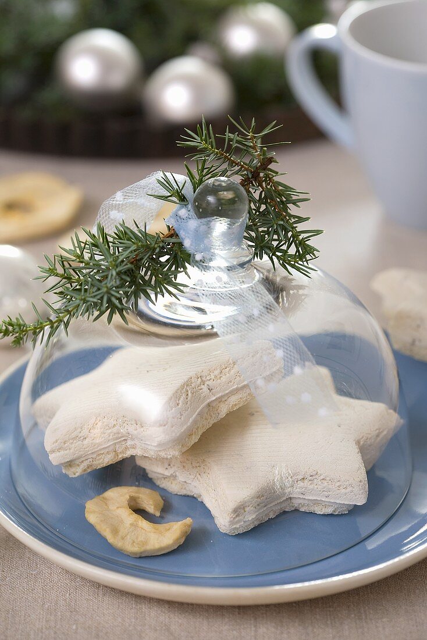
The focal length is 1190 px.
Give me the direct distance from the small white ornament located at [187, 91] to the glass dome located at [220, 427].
359 millimeters

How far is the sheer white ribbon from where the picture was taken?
455 millimeters

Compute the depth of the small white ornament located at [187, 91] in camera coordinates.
768 millimeters

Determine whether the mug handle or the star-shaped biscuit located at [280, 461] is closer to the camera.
The star-shaped biscuit

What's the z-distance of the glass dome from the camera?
463 millimeters

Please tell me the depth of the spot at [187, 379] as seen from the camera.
446 millimeters

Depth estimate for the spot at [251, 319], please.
452 millimeters

